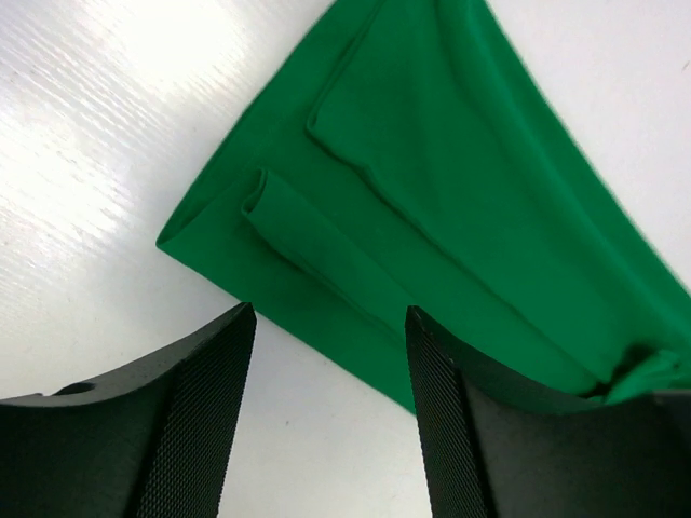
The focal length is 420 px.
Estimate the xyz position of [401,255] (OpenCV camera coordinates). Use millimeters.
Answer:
(37, -4, 277)

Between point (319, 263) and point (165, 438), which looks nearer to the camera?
point (165, 438)

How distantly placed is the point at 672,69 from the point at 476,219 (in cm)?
18.6

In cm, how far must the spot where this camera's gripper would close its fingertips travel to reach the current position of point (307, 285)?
11.2

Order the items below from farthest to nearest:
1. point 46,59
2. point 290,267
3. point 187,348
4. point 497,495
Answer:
point 290,267, point 46,59, point 187,348, point 497,495

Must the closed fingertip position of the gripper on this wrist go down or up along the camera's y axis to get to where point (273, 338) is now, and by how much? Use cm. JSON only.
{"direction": "down", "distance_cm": 3.1}

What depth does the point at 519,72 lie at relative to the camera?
258 millimetres

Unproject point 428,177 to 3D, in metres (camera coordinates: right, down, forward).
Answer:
(0.053, -0.053, 0.264)

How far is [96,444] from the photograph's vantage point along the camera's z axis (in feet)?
0.187

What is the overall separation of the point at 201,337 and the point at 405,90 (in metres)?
0.191

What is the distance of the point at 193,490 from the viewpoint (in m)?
0.092

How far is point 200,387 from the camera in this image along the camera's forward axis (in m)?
0.095

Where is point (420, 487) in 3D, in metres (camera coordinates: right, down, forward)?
(0.066, 0.194, 0.361)

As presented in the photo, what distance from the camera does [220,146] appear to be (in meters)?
0.220

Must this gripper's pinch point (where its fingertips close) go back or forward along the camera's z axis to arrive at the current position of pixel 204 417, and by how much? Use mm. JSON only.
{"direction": "back", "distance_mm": 51}

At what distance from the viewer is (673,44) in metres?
0.297

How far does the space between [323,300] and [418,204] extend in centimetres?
8.5

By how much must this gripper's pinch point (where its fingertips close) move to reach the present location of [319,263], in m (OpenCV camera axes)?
(-0.009, -0.016, 0.104)

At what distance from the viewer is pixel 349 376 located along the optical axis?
0.976 feet

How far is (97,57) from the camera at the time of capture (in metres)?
0.192

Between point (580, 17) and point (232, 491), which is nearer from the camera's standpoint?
point (580, 17)

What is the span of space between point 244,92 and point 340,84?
5.2cm

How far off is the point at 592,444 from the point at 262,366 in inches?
9.75

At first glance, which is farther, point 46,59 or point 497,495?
point 46,59

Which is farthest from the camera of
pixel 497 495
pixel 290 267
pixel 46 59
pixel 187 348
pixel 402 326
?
pixel 402 326

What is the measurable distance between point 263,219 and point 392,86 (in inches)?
4.13

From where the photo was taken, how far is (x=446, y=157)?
263 millimetres
